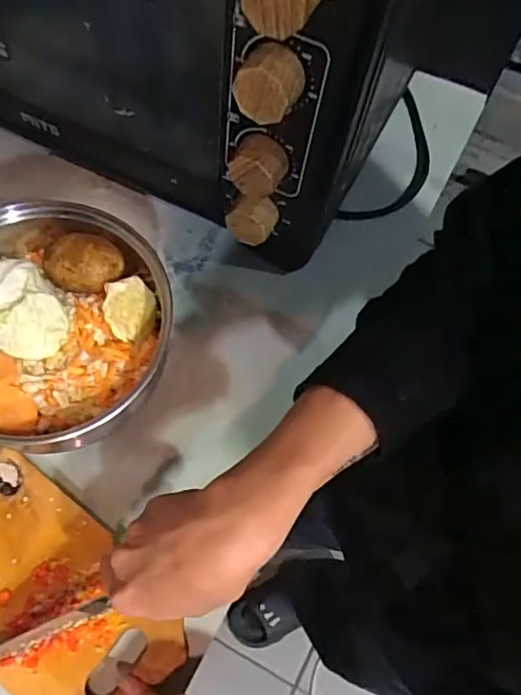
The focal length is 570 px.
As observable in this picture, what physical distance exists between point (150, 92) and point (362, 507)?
430 millimetres

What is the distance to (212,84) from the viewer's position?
1.877 ft

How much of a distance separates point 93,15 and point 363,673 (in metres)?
0.760

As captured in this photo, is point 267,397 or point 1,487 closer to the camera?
point 1,487

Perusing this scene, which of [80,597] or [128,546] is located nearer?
[128,546]

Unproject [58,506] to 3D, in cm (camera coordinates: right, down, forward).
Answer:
(-16.4, 12.8, 43.8)

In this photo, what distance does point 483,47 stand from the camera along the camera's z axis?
61.0cm

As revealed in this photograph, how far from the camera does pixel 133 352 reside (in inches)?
18.12

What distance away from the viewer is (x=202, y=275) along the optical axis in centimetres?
55.5

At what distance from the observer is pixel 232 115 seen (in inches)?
17.21

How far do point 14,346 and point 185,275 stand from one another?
0.184 meters

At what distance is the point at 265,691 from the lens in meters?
1.131

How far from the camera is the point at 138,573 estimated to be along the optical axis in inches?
12.82

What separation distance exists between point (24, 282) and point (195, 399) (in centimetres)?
17.5

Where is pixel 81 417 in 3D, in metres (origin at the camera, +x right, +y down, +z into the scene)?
(-0.144, 0.057, 0.443)

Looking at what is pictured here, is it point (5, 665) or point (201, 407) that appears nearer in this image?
point (5, 665)

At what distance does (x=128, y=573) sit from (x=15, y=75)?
0.458m

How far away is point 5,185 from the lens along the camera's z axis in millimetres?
573

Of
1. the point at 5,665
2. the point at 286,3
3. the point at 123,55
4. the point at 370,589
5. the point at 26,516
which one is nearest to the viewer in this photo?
the point at 286,3

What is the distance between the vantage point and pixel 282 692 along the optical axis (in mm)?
1137

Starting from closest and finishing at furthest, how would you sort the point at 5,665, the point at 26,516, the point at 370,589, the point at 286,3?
the point at 286,3 → the point at 5,665 → the point at 26,516 → the point at 370,589

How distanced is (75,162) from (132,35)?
13.6 cm

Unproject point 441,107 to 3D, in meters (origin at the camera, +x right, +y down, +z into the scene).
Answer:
(0.190, -0.254, 0.672)
